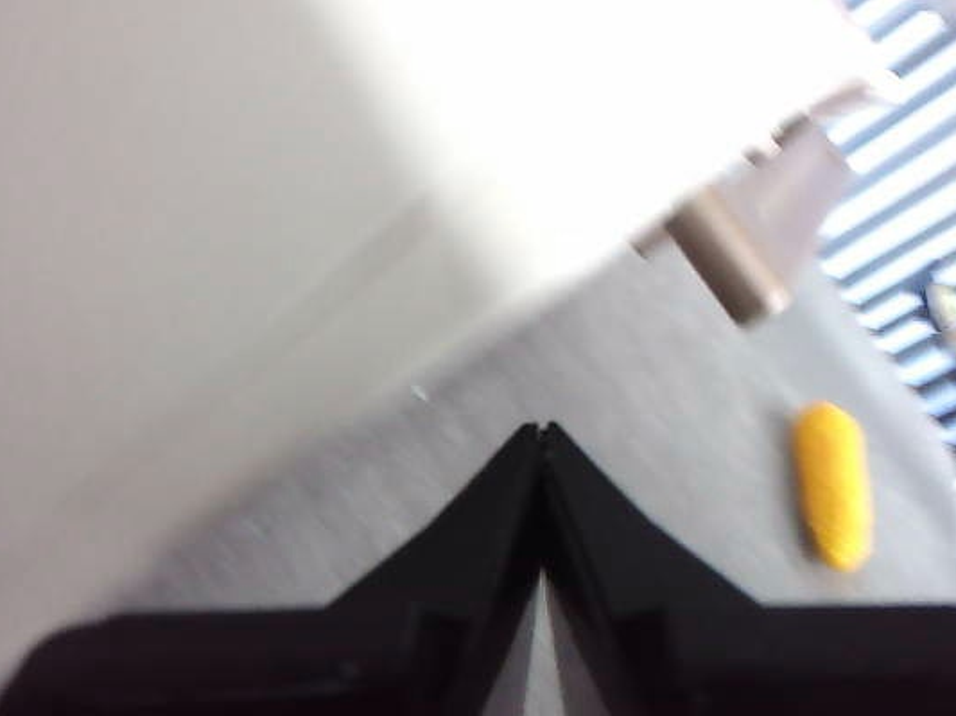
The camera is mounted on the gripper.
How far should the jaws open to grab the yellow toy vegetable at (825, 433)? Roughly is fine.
43 mm
